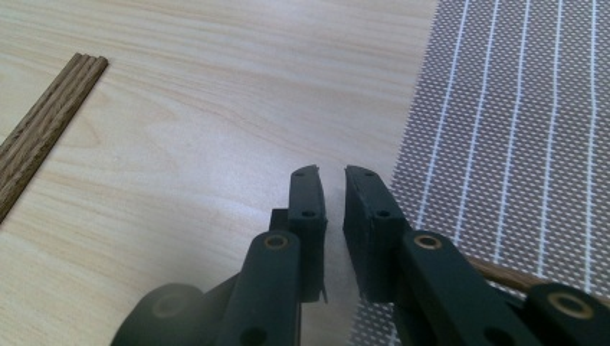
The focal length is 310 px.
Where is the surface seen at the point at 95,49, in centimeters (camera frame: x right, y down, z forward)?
(-10.7, -6.3, 15.8)

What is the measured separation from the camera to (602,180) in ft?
0.362

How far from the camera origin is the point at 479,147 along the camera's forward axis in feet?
0.392

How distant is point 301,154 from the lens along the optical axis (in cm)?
12.6

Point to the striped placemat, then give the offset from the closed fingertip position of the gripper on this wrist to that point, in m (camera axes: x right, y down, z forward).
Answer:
[517, 108], offset (0.076, -0.032, 0.012)

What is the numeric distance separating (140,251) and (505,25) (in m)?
0.182

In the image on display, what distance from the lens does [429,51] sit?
0.139 meters

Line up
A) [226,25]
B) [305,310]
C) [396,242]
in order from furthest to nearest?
[226,25]
[305,310]
[396,242]

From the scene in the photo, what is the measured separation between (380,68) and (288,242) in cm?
10.0

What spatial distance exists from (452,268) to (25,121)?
7.19 inches

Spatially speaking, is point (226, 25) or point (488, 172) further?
point (226, 25)

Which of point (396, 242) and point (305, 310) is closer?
point (396, 242)

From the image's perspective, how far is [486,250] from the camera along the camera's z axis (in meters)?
0.096

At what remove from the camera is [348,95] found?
134 millimetres

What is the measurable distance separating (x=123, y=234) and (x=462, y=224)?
0.127 meters

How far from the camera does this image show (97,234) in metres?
0.122

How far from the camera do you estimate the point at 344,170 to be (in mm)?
105

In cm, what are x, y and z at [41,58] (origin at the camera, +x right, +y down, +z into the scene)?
(-13.5, -5.8, 15.9)
